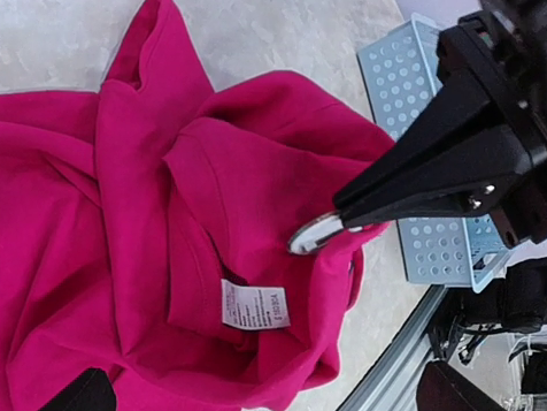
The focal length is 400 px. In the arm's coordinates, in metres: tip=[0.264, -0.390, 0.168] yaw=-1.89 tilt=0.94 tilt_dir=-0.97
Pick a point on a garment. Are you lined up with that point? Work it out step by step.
Garment: at (70, 227)
Where the gripper would land if it went straight down: (101, 334)
Offset right in the picture ≈ -0.015 m
Offset up in the picture ≈ 0.056 m
Picture right, in the arm's axes = (cos(yaw), sin(yaw)) = (cos(-1.89), sin(-1.89)) = (-0.314, -0.949)
Picture up, in the arm's axes = (-sin(yaw), cos(yaw)) = (0.949, -0.314)
Move = offset right · picture right + offset up · picture up = -0.015 · (-0.314, -0.949) + 0.056 · (0.949, -0.314) = (0.058, -0.003) m
Target = tip + move = (0.264, -0.390) + (0.058, -0.003) = (0.322, -0.393) m
Distance to move = √(0.058² + (-0.003)²) = 0.058 m
Lined up (within 0.02 m)? 0.058 ≥ 0.02, so no
